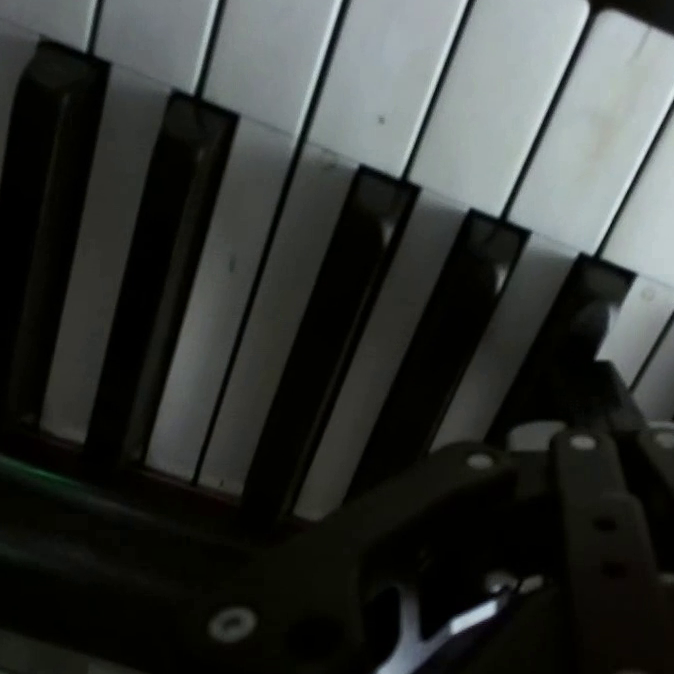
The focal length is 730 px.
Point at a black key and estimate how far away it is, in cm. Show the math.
Position in the image: (197, 131)
Endpoints: (124, 275), (189, 292)
Apparent span = sqrt((189 - 124)^2 + (292 - 275)^2) = 67 px
Actual span ≈ 1.5 cm
Depth = focal length * actual span / apparent span = 730 * 1.5 / 67 = 16.3 cm
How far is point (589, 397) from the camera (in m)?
0.147
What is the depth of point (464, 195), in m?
0.165
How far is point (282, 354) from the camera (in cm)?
18.4
